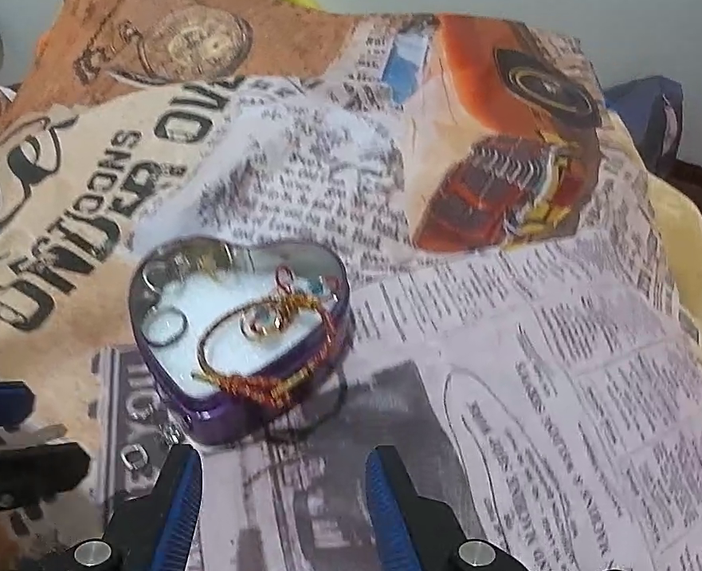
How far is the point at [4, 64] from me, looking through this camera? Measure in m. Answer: 1.277 metres
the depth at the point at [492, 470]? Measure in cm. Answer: 17.9 centimetres
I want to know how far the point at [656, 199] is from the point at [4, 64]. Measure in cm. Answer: 184.4 centimetres
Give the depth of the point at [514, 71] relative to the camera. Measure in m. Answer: 0.556 metres
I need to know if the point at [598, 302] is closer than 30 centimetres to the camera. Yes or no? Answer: yes
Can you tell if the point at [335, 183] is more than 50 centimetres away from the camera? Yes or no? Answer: no
